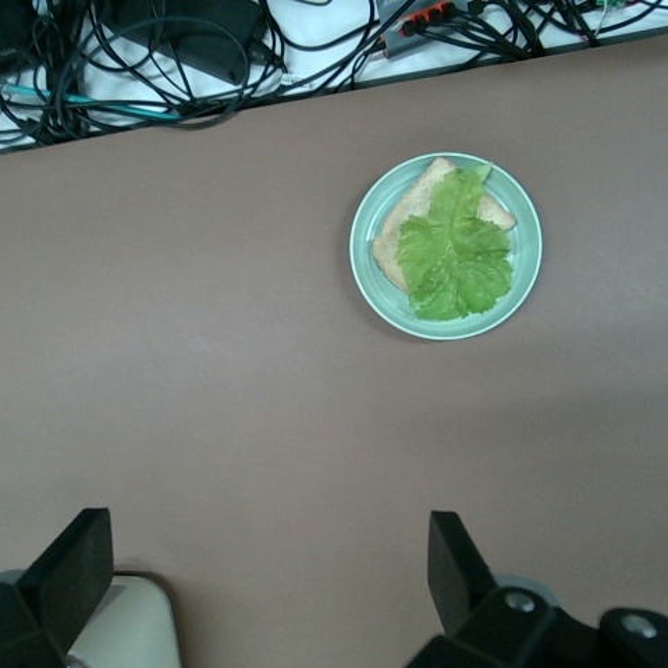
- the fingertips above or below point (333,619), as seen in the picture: above
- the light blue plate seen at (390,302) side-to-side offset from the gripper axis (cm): right by 10
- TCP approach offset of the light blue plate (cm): 43
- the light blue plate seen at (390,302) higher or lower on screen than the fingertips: higher
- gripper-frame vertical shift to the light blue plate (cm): up by 7
